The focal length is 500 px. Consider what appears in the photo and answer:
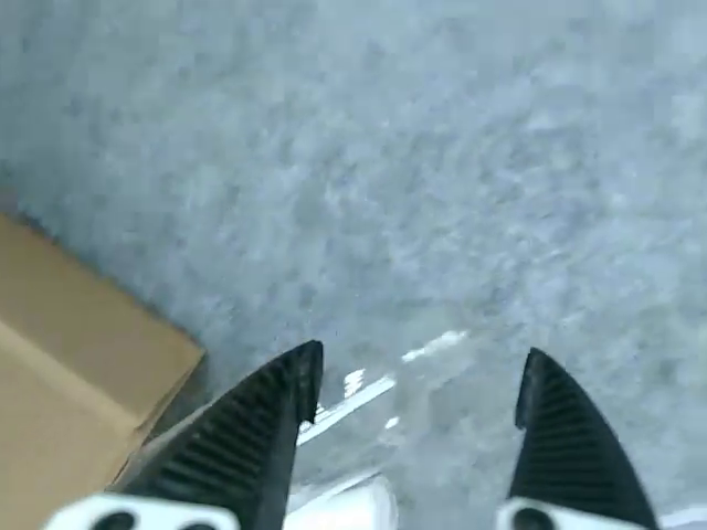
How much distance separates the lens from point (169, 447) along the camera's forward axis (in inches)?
3.31

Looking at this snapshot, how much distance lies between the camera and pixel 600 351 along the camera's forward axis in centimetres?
14.9

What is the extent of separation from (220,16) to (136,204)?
60 mm

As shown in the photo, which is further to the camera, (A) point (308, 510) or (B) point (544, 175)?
(A) point (308, 510)

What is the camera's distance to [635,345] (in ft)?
0.481

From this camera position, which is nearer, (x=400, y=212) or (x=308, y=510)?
(x=400, y=212)

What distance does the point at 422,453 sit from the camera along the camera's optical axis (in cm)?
16.7

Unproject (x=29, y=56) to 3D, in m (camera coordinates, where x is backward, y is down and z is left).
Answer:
(-0.143, -0.060, 0.097)

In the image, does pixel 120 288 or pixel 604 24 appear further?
pixel 120 288

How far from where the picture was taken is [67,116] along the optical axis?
14.7 centimetres

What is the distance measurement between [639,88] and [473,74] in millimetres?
41

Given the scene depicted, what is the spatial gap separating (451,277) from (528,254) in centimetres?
2.3

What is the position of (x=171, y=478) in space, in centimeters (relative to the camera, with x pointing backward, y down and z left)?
(-7.9, 3.4, 3.0)

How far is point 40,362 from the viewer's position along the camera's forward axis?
0.400 ft

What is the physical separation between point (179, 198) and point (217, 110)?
0.029 metres

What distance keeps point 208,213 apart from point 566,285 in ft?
0.352

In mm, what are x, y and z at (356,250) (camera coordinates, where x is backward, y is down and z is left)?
(-148, -5, 3)

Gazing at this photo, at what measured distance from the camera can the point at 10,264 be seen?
13.6 centimetres

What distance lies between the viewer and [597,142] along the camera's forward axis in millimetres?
131

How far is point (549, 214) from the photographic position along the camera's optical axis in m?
0.138
